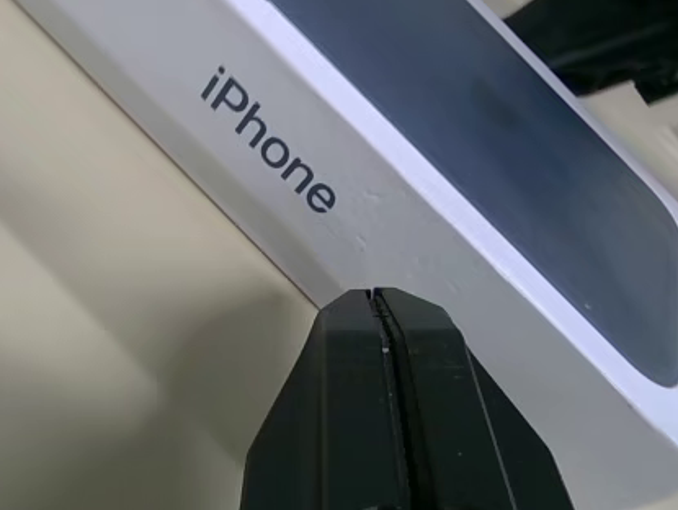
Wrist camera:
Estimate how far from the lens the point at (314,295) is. 11.5 centimeters
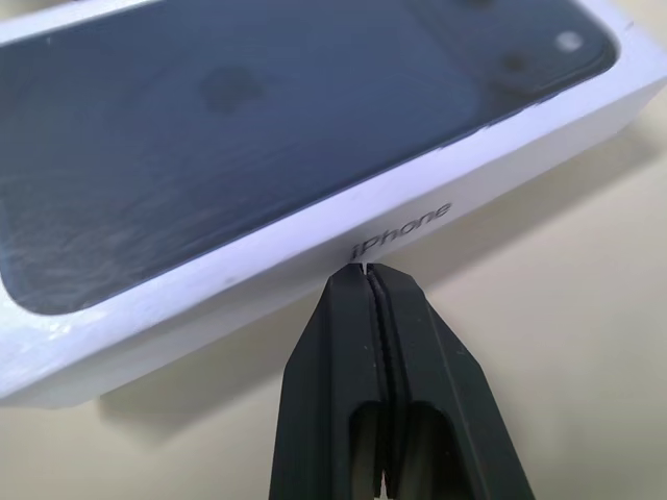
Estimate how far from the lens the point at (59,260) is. 7.8 centimeters
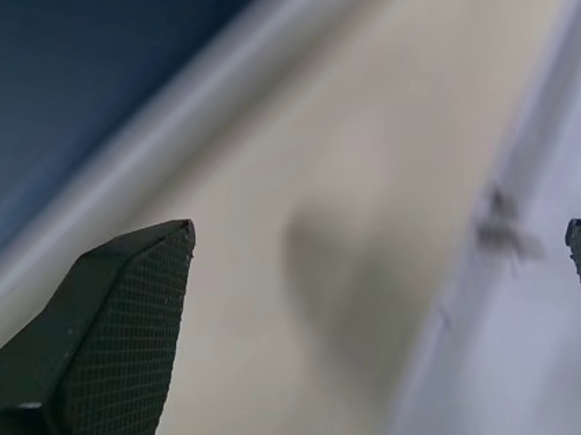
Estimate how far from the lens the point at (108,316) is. 6.8 centimeters
